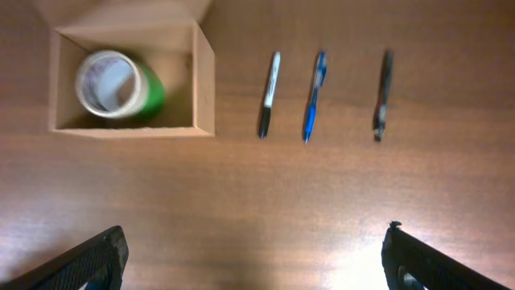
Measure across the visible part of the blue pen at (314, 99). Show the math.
Actual size ≈ 14.4 cm
Edges: (306, 143), (324, 52)
Size in pixels = √((324 - 306)² + (143 - 52)²) = 93 px
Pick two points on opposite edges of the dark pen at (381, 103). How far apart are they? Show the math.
Actual size ≈ 14.3 cm
Edges: (376, 141), (389, 50)
Size in pixels = √((389 - 376)² + (141 - 50)²) = 92 px
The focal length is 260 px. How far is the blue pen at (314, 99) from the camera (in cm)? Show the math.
Distance = focal length × actual size / size in pixels = 260 × 14.4 / 93 = 40.3 cm
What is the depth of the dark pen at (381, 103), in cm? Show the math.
Distance = focal length × actual size / size in pixels = 260 × 14.3 / 92 = 40.4 cm
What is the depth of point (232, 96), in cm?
41.8
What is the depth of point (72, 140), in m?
0.433
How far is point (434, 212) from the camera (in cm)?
38.6
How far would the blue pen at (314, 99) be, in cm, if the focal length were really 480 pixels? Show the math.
Distance = focal length × actual size / size in pixels = 480 × 14.4 / 93 = 74.3 cm
